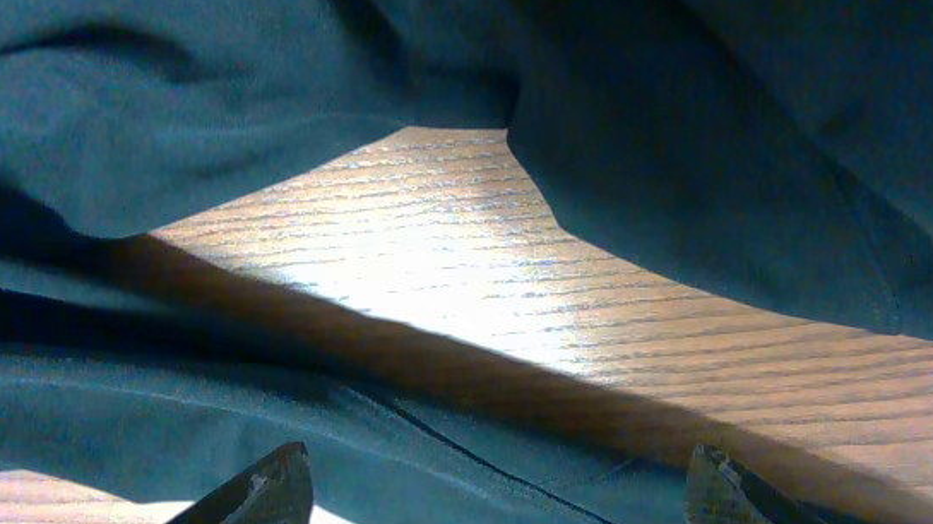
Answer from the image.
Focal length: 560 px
the black cloth at (779, 134) side-to-side offset: right: 3.0 in
the black cloth at (779, 134) distance along gripper axis: 3.3 in
